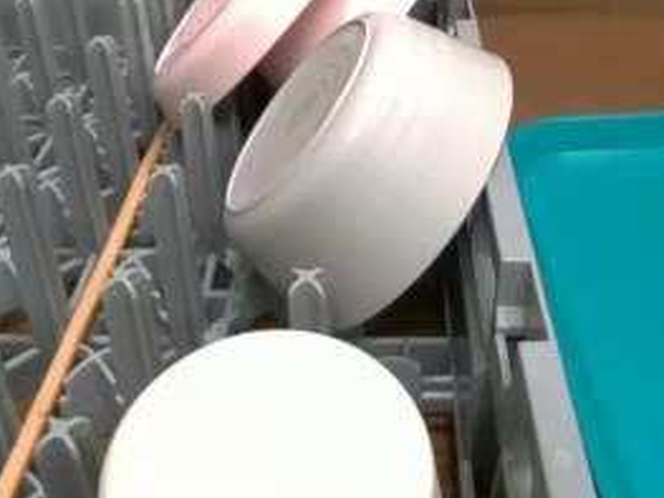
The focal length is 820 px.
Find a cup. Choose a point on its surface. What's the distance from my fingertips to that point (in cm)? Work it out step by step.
Where the fingertips would meet: pixel (351, 419), depth ≈ 9.5 cm
Cup: pixel (268, 456), depth ≈ 13.9 cm
Ahead = object depth − fingertip depth = 13.9 − 9.5 = 4.4 cm
Right of the fingertips ≈ -1.4 cm
Down from the fingertips ≈ 2.2 cm
Total distance = √(ahead² + right² + down²) = √(4.4² + (-1.4)² + 2.2²) = 5.1 cm
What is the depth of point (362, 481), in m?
0.136
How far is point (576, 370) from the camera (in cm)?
30.9
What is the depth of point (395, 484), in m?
0.136
